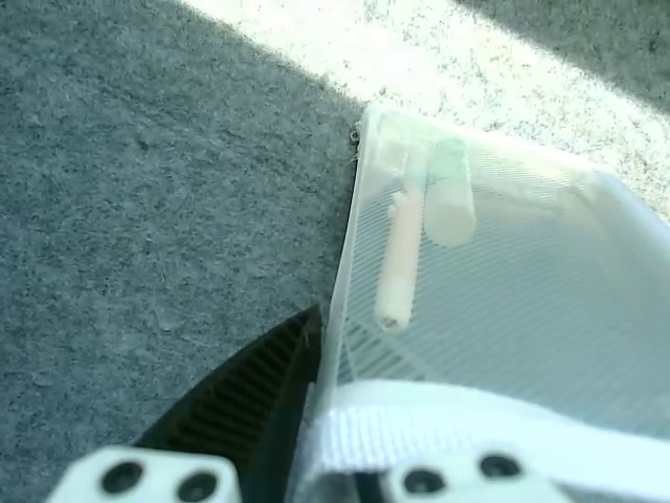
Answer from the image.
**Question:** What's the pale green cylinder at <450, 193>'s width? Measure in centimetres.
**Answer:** About 1.8 cm across.

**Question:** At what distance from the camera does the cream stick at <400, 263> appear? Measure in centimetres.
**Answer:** The cream stick at <400, 263> sits about 16.8 cm away.

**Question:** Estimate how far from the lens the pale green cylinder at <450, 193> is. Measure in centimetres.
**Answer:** Estimated at 18.6 cm.

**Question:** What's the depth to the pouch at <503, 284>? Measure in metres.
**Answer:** It's roughly 0.180 m from the lens.

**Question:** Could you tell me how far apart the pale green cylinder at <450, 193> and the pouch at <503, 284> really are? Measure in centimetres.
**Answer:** About 4.0 cm.

